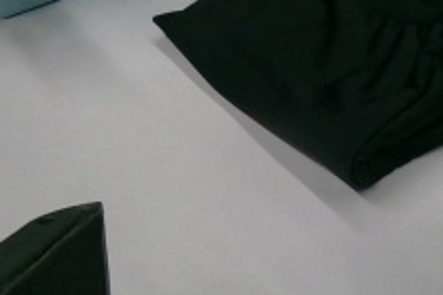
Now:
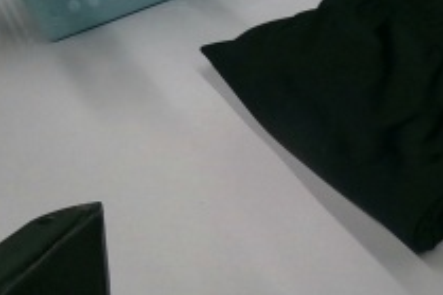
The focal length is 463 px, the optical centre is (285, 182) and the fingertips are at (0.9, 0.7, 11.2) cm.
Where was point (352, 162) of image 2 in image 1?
[295, 110]
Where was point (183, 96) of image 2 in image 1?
[136, 64]
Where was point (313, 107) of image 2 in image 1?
[260, 66]
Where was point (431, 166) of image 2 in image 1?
[366, 107]
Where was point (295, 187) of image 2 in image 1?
[243, 139]
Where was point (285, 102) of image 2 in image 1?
[233, 63]
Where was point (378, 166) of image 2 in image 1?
[318, 111]
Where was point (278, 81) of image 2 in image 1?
[228, 45]
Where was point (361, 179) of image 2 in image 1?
[303, 124]
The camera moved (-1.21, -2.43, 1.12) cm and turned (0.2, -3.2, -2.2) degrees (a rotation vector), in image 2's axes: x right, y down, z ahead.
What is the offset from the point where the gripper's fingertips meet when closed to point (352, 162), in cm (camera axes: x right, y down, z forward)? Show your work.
Match in image 1: (295, 110)
Lens distortion: small
With the camera's turn undone = (295, 110) rotated by (-0.2, 3.2, 2.2) degrees = (324, 112)
Disparity in y = 112 - 162 = -50 px
Pixels from centre = 112 - 182 = -70 px
Depth = (focal length · move down - pixels from centre · move ahead) / disparity = (463 · (-2.43) - (-70) · 1.12) / (-50) = (-1125.09 - (-78.4)) / (-50) = -1046.69 / (-50) = 20.9 cm
Right of the camera = (x - centre x) · depth / focal length = (352 - 285) · 20.9 / 463 = 3.0 cm
Down from the camera = (y - centre y) · depth / focal length = (162 - 182) · 20.9 / 463 = -0.9 cm
Offset = (right, down, depth) - fingertips = (3.0, -0.9, 20.9) - (0.9, 0.7, 11.2) = (2.1, -1.6, 9.7) cm
Is that point where the fingertips would close? no
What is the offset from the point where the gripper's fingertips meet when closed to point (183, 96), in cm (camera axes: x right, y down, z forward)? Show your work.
Match in image 1: (136, 64)
Lens distortion: small
With the camera's turn undone = (136, 64) rotated by (-0.2, 3.2, 2.2) degrees = (169, 63)
Disparity in y = 63 - 96 = -33 px
Pixels from centre = 63 - 182 = -119 px
Depth = (focal length · move down - pixels from centre · move ahead) / disparity = (463 · (-2.43) - (-119) · 1.12) / (-33) = (-1125.09 - (-133.28)) / (-33) = -991.81 / (-33) = 30.1 cm
Right of the camera = (x - centre x) · depth / focal length = (183 - 285) · 30.1 / 463 = -6.6 cm
Down from the camera = (y - centre y) · depth / focal length = (96 - 182) · 30.1 / 463 = -5.6 cm
Offset = (right, down, depth) - fingertips = (-6.6, -5.6, 30.1) - (0.9, 0.7, 11.2) = (-7.5, -6.3, 18.9) cm
Is that point where the fingertips would close? no
